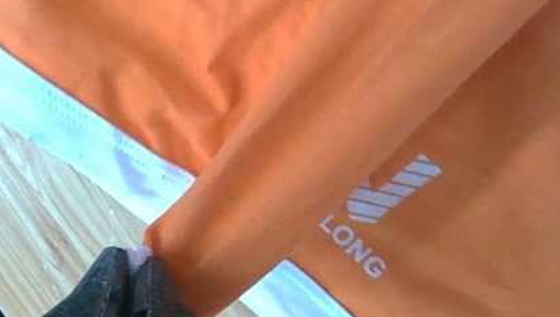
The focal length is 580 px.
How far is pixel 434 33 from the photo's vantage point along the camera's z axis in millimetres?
142

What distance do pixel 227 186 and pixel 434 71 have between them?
0.054 meters

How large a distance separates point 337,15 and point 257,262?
6.3 centimetres

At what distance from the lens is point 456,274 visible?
18.1cm

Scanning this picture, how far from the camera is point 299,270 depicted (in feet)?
0.647

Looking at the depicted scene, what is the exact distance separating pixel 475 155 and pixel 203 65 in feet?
0.287

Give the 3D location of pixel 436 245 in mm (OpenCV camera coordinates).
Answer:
(44, 26, 181)

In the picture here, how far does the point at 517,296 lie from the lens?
176mm

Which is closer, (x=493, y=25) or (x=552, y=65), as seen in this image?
(x=493, y=25)

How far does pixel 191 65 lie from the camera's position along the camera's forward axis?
0.199 meters

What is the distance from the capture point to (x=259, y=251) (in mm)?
150

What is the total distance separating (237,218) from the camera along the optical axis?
146 millimetres

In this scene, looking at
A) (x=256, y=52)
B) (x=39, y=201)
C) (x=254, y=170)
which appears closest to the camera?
(x=254, y=170)

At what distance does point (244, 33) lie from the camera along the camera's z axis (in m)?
0.193

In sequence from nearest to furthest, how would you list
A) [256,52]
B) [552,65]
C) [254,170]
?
[254,170], [552,65], [256,52]

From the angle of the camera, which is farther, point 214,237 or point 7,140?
point 7,140

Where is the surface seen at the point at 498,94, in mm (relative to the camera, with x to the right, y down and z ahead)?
(57, -17, 171)

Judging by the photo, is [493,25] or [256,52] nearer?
[493,25]

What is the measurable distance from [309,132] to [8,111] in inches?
5.01

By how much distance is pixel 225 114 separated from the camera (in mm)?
198

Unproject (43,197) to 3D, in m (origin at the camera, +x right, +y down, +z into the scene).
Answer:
(-0.108, 0.017, 0.251)

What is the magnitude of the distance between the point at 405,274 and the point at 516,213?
0.113 ft

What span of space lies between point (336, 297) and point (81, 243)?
0.117 m
